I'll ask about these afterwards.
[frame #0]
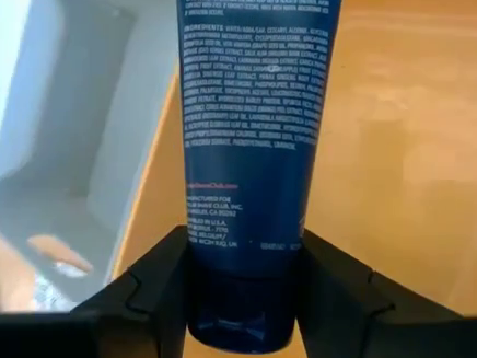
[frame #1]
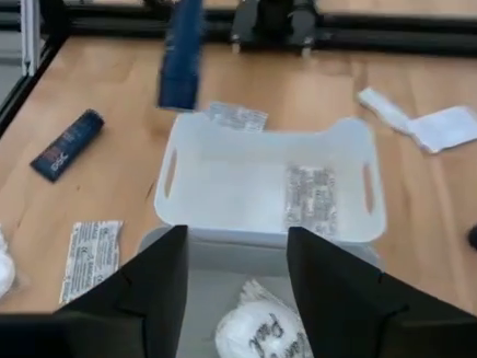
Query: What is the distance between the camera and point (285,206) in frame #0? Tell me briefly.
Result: 0.081m.
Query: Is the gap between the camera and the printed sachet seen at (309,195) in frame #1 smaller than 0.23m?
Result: nope
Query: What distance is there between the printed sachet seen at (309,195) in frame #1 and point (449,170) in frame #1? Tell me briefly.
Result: Estimated: 0.171m.
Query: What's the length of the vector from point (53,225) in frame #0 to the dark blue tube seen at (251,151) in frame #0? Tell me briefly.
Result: Approximately 0.224m.
